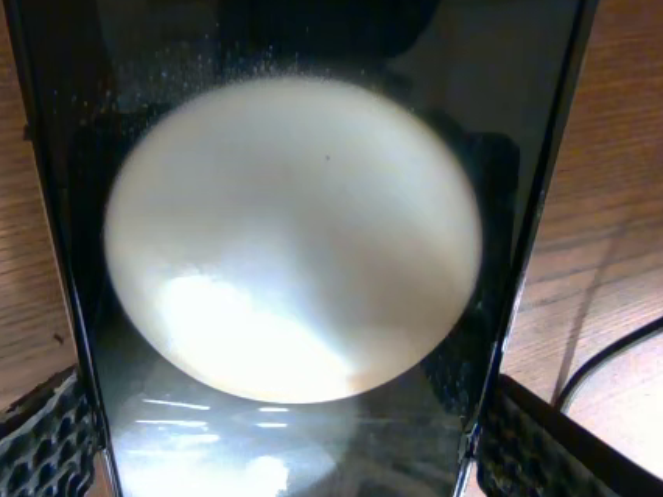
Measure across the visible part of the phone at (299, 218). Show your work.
True size ≈ 7.9 cm
Opposite edges: (49, 218), (537, 218)
Size in the image = 537 - 49 = 488 px
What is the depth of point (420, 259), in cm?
8.0
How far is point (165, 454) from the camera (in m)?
0.099
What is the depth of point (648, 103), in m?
0.143
